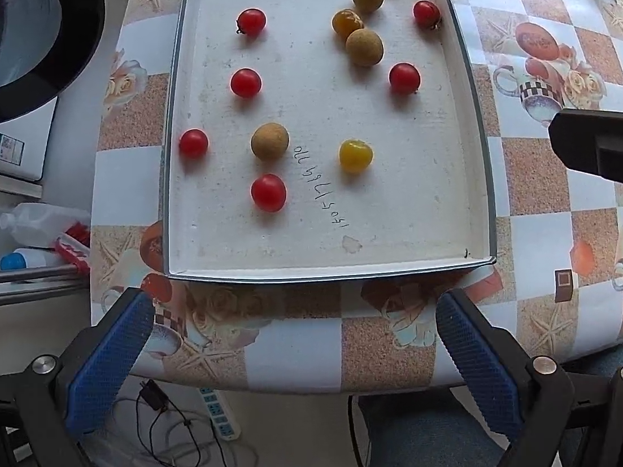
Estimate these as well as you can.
Hey, how wide's the small red tomato located at (267, 191)? Give it in m.
=> approx. 0.022 m
What is the depth value of the small red tomato located at (267, 191)? Give it in m.
=> approx. 0.220 m
Between the small red tomato located at (267, 191) and the brown fruit located at (364, 48), what's the distance? Give it in m.
=> approx. 0.119 m
